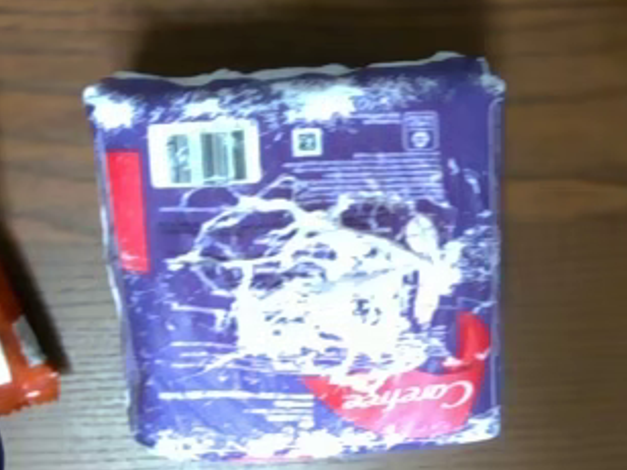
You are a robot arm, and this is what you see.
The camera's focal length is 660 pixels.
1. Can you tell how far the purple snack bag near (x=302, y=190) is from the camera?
Maybe 19.3 centimeters.
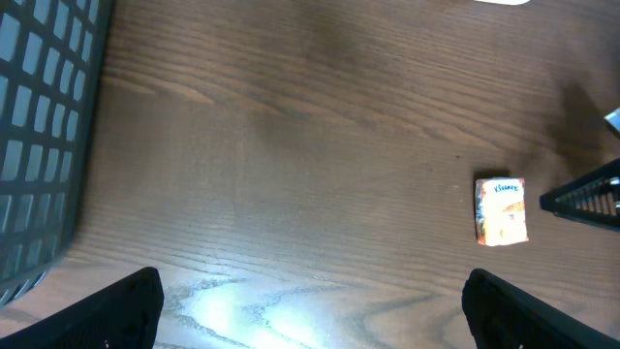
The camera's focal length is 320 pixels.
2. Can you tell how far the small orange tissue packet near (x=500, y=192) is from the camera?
Maybe 34.8 centimeters.
